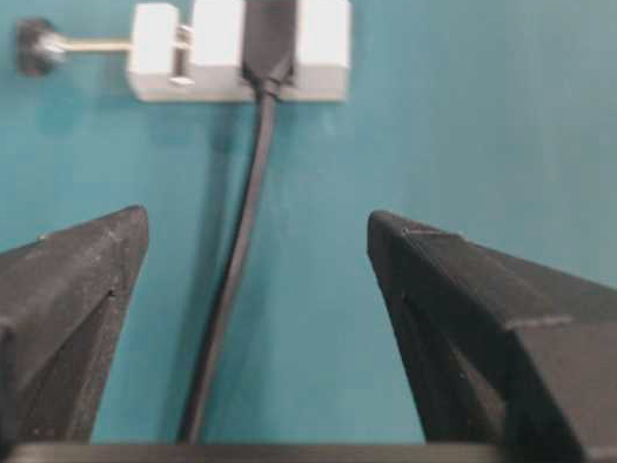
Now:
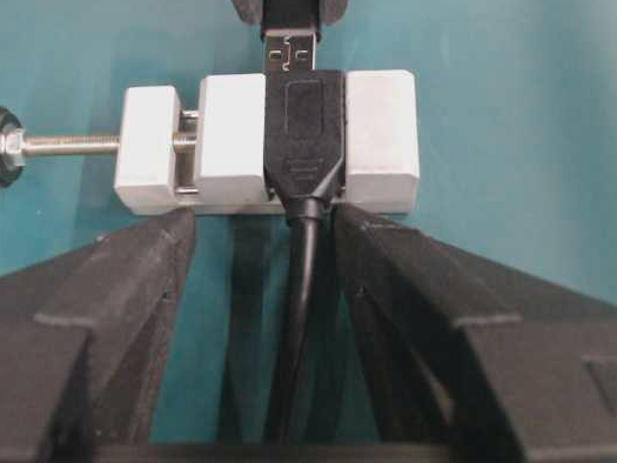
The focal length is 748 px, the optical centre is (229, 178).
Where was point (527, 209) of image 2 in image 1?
[427, 99]
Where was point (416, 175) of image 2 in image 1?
[346, 66]
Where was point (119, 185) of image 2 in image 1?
[132, 75]
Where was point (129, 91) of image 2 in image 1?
[138, 5]
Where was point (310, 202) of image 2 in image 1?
[268, 82]
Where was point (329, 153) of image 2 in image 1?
[282, 48]
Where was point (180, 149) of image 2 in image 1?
[178, 49]
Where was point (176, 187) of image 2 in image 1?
[175, 76]
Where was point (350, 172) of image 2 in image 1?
[298, 63]
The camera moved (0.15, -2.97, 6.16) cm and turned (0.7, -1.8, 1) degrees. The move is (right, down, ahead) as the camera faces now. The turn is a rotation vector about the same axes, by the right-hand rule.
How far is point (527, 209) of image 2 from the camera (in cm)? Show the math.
Same point in image 1: (427, 99)
Lens distortion: small
Without the rotation = (427, 99) rotated by (-0.7, 1.8, -1) degrees = (451, 104)
Disparity in y = 104 − 209 = -105 px
Pixels from centre = 104 − 178 = -74 px
Depth = (focal length × move down − pixels from centre × move ahead) / disparity = (748 × (-2.97) − (-74) × 6.16) / (-105) = (-2221.56 − (-455.84)) / (-105) = -1765.72 / (-105) = 16.8 cm
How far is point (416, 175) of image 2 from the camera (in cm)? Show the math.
Same point in image 1: (346, 66)
Lens distortion: small
Without the rotation = (346, 66) rotated by (-0.7, 1.8, -1) degrees = (368, 73)
Disparity in y = 73 − 175 = -102 px
Pixels from centre = 73 − 178 = -105 px
Depth = (focal length × move down − pixels from centre × move ahead) / disparity = (748 × (-2.97) − (-105) × 6.16) / (-102) = (-2221.56 − (-646.8)) / (-102) = -1574.76 / (-102) = 15.4 cm
